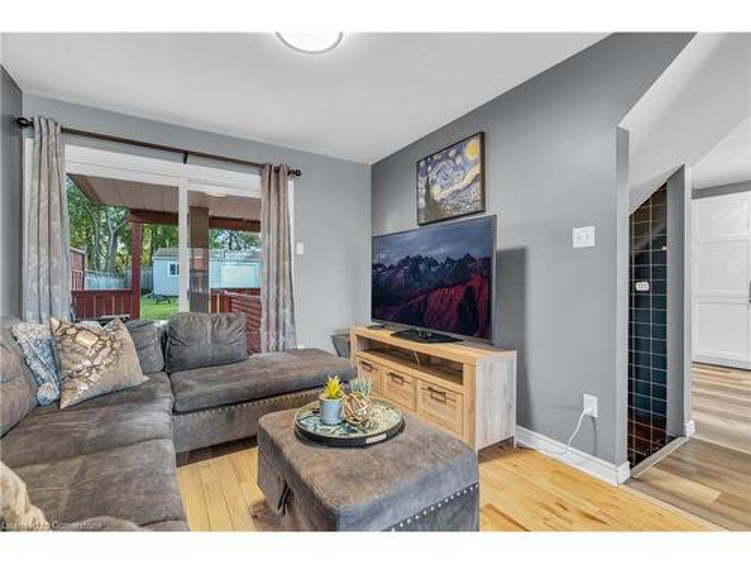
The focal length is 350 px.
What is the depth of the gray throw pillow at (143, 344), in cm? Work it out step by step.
Opposite edges: (141, 320), (160, 372)
Real span ≈ 35.9 cm
Span in pixels = √((160 - 141)² + (372 - 320)²) = 55 px
Depth = focal length · real span / span in pixels = 350 · 35.9 / 55 = 228.5 cm
